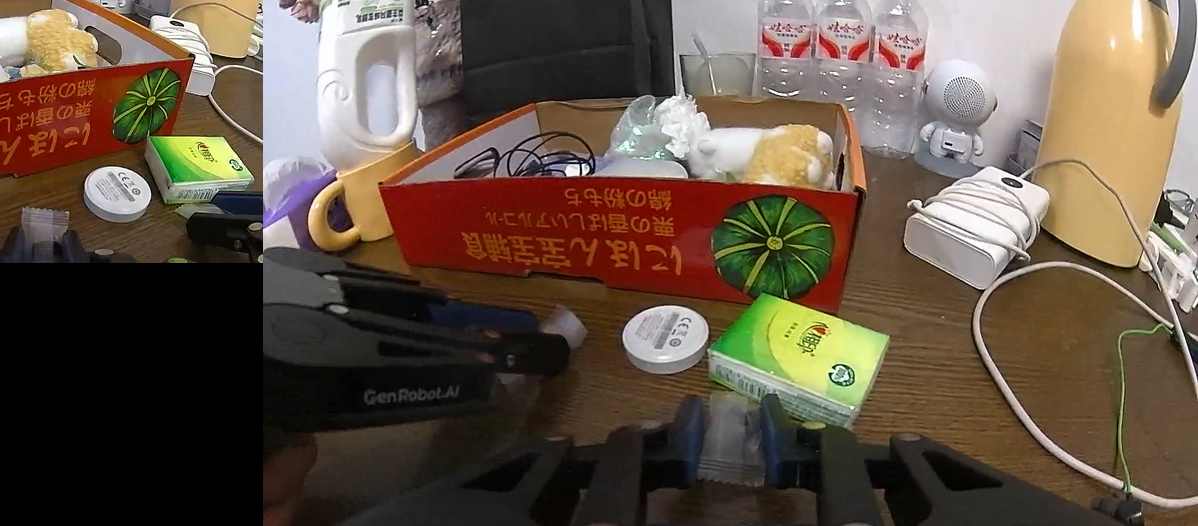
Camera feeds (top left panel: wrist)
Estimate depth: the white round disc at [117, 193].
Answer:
0.196 meters
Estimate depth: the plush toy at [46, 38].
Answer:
0.288 meters
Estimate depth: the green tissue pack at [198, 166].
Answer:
0.214 meters
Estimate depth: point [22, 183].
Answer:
0.197 meters
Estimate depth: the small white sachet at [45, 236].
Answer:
0.135 meters
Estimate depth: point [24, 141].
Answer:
0.185 meters
